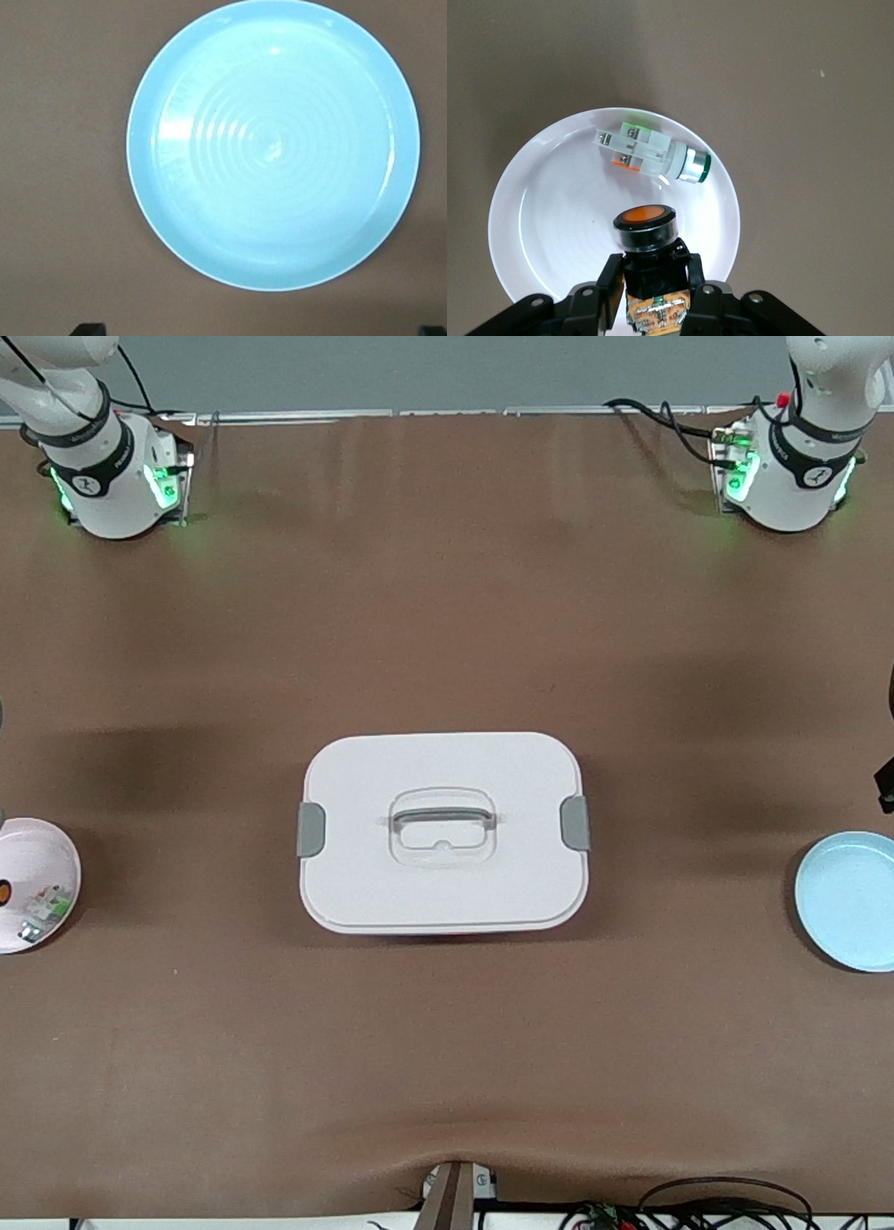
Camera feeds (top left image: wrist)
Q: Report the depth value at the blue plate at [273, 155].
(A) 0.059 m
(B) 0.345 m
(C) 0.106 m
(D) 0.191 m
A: B
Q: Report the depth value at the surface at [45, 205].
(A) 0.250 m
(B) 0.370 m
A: B
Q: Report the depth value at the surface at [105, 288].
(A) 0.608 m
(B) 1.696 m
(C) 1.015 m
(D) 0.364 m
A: D
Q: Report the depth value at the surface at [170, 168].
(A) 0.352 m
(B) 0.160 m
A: A
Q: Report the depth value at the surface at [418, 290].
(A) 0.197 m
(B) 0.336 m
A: B
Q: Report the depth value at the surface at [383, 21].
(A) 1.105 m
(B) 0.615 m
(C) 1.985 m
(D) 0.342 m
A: D
